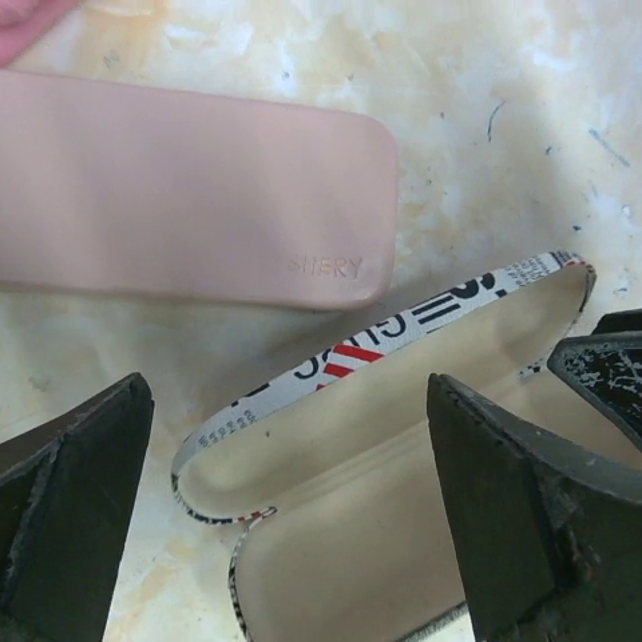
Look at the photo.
Q1. Should the hand be moved left or right to match up with the pink oblong case at <34, 181>?
A1. Left.

Q2. what is distance of the pink oblong case at <34, 181> to the camera
A rough figure will do. Say it as you would aloud.
A2. Sixteen centimetres.

